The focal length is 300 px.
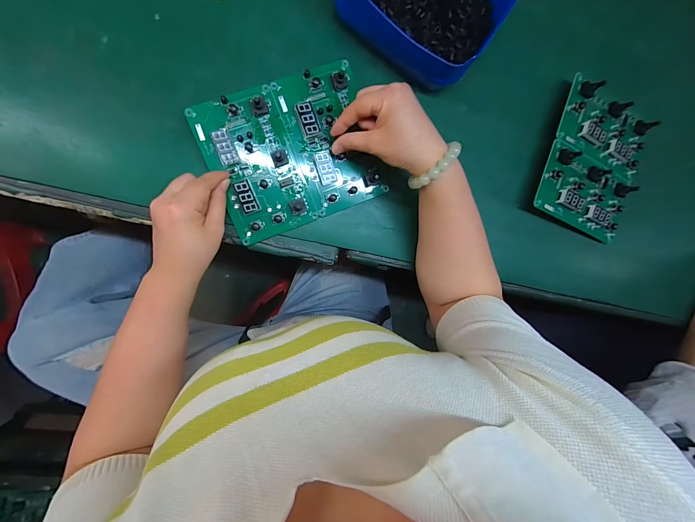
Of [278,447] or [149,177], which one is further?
[149,177]

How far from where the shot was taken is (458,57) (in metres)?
0.378

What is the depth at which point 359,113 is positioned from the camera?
0.321 m

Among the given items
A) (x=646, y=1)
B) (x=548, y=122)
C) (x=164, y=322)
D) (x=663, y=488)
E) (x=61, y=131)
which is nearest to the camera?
(x=663, y=488)

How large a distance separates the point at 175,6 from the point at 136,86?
0.107m

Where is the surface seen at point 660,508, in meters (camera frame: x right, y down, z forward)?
(0.150, 0.118, 0.144)

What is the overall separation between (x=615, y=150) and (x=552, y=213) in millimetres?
144

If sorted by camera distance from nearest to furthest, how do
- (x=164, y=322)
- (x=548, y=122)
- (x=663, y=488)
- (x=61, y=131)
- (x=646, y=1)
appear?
(x=663, y=488), (x=164, y=322), (x=61, y=131), (x=548, y=122), (x=646, y=1)

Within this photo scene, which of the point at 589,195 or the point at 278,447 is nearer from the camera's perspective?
the point at 278,447

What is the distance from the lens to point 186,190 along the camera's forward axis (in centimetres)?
30.8

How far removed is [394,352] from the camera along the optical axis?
0.832ft

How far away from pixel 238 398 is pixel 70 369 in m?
0.397

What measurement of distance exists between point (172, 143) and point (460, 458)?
1.364 ft

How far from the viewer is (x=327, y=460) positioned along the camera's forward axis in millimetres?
183

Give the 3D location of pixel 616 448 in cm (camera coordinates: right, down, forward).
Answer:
(14.2, 9.9, 16.0)

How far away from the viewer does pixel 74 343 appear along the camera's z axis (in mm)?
460

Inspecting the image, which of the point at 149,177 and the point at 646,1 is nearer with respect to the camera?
the point at 149,177

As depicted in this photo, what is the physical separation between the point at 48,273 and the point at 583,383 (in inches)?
31.96

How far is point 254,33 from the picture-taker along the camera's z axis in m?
0.382

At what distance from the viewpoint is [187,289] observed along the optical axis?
32.4cm

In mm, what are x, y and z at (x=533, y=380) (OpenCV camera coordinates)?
(125, 80, 202)

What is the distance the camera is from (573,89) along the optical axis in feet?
1.438

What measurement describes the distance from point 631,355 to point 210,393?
2.394 ft
